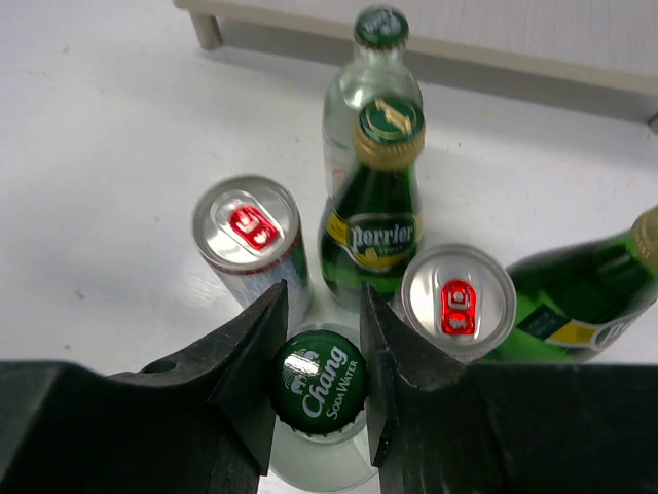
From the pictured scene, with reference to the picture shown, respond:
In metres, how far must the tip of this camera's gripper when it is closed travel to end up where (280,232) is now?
0.054

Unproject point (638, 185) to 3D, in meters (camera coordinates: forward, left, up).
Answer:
(0.355, -0.268, 0.053)

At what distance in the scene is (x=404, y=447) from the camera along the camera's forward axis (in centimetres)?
3.0

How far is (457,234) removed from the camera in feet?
1.101

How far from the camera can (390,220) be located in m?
0.195

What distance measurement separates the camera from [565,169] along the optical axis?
36.1 centimetres

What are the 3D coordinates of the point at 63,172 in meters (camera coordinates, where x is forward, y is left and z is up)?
(0.361, 0.248, 0.066)

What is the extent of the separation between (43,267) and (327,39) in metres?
0.343

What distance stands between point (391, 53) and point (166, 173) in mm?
244

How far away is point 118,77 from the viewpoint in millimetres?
406

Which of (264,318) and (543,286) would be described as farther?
(543,286)

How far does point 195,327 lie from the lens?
12.02 inches

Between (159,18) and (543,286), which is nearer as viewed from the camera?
(543,286)

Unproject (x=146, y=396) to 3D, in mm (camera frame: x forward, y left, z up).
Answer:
(32, 16, -12)

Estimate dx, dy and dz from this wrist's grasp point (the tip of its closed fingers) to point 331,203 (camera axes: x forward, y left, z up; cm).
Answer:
(6.8, -0.2, 4.1)

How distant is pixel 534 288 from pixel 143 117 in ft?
1.211

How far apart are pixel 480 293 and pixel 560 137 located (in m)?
0.274

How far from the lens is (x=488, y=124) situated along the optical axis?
0.381 meters

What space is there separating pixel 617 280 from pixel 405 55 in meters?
0.335

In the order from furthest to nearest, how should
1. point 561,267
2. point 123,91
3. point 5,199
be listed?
point 123,91, point 5,199, point 561,267

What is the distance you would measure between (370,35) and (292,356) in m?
0.171

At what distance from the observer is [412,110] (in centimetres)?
15.3

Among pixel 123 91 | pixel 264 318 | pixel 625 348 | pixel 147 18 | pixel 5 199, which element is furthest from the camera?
pixel 147 18

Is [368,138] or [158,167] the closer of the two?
[368,138]

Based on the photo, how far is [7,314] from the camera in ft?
1.015

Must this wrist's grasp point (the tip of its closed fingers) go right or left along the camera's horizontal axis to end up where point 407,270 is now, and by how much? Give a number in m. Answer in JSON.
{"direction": "right", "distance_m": 0.037}

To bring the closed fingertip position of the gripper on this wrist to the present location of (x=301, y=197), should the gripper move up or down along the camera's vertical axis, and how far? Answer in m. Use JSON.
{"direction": "up", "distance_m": 0.060}
